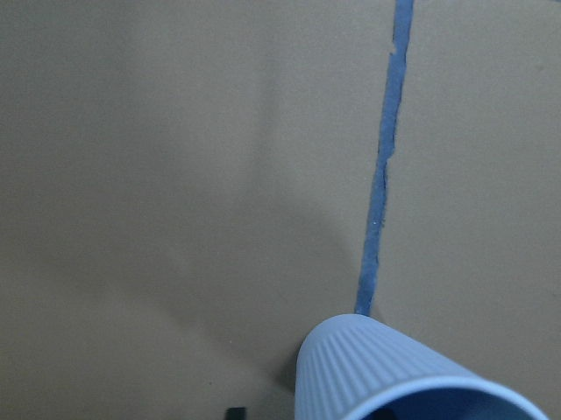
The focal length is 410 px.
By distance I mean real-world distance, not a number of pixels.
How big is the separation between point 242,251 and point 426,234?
0.327 ft

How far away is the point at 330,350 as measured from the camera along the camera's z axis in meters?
0.198

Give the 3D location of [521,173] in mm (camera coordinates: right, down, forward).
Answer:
(133, -21, 224)

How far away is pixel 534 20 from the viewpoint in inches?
8.70

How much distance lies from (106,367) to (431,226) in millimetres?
187

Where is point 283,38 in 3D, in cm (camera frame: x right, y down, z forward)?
(0.1, -9.0, 21.1)

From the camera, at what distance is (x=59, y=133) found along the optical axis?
0.669 feet

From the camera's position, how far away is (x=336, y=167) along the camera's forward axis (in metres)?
0.216

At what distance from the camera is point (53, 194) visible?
205 mm

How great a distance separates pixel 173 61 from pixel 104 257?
0.347 ft

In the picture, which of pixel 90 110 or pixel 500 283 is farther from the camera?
pixel 500 283

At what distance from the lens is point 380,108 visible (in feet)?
0.710

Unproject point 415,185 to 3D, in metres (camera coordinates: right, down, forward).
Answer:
(0.073, -0.015, 0.220)

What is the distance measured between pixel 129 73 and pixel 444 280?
0.198m

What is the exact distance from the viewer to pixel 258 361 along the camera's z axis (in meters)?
0.216

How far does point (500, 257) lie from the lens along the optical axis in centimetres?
22.5

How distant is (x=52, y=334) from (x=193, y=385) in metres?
0.076

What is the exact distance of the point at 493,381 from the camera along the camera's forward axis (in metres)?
0.223

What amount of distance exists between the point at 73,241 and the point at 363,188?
0.152 metres
